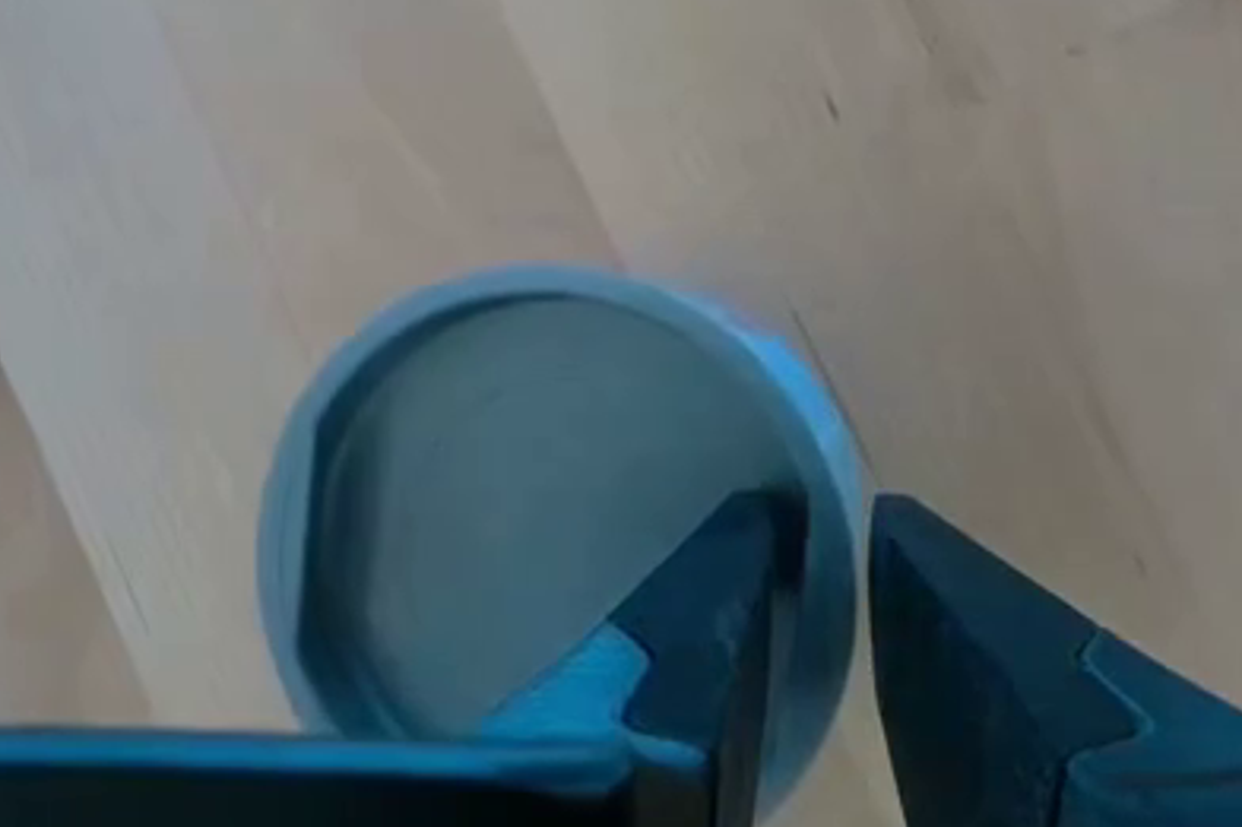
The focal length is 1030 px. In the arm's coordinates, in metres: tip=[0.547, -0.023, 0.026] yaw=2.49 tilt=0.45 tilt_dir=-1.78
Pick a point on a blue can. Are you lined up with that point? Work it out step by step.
Blue can: at (527, 502)
Where the gripper would land: (820, 530)
Error right in the picture ≈ -0.037 m
Error up in the picture ≈ 0.002 m
Picture right, in the arm's axes = (cos(yaw), sin(yaw)) = (cos(2.49), sin(2.49)) = (-0.795, 0.606)
Picture up, in the arm's axes = (-sin(yaw), cos(yaw)) = (-0.606, -0.795)
Move = error right * picture right + error up * picture up = -0.037 * (-0.795, 0.606) + 0.002 * (-0.606, -0.795) = (0.028, -0.024) m
Target = tip + move = (0.547, -0.023) + (0.028, -0.024) = (0.575, -0.047) m
Length of the move = sqrt(0.028^2 + (-0.024)^2) = 0.037 m
Lined up (within 0.02 m)? 0.037 >= 0.02, so no
